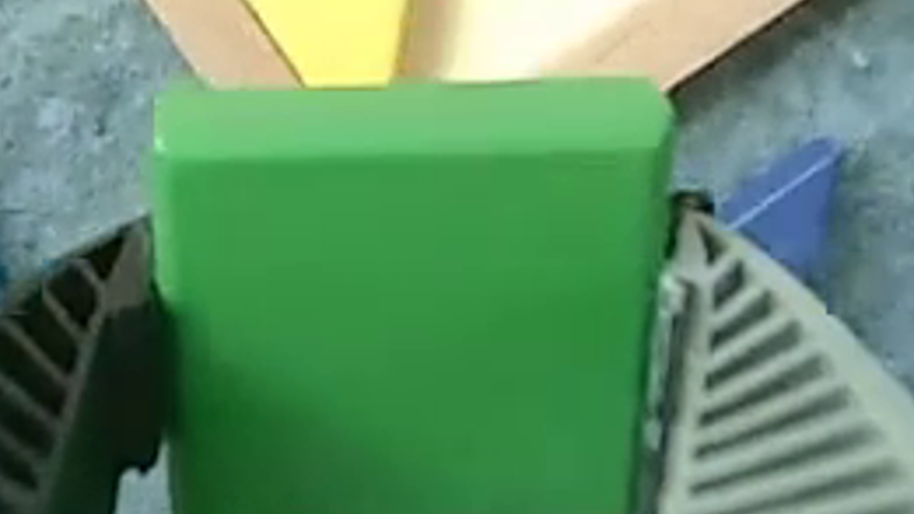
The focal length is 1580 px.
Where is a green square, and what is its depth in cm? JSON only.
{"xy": [411, 270], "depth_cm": 11.4}
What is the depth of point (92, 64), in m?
0.192
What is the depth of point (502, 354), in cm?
11.5
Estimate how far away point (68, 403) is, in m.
0.105
